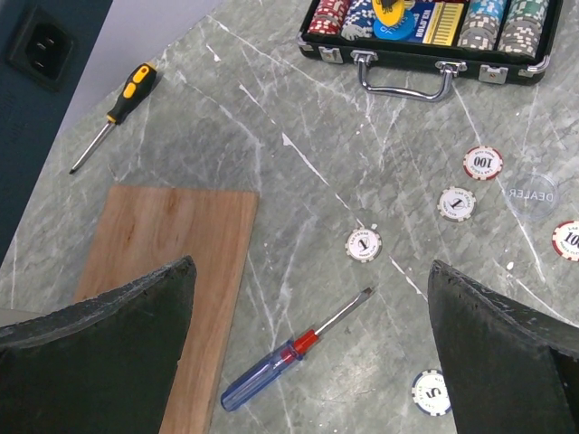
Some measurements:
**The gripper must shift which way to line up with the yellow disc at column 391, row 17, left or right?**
Right

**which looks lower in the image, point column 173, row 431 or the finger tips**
Point column 173, row 431

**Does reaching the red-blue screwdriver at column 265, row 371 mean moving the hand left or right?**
Left

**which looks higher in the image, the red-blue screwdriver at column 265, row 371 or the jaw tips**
The jaw tips

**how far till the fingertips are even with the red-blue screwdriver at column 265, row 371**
Roughly 50 millimeters

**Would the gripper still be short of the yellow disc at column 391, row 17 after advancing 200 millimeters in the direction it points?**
Yep

